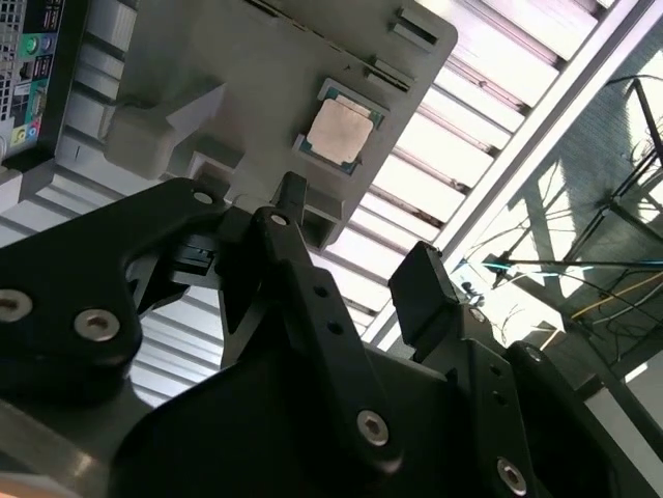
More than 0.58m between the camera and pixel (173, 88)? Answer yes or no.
No.

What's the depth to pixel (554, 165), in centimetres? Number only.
119.8

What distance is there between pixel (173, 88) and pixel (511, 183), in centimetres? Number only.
29.4

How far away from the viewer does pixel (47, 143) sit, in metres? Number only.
0.333

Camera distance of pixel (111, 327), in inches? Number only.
2.5

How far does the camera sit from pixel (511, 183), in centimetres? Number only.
36.0

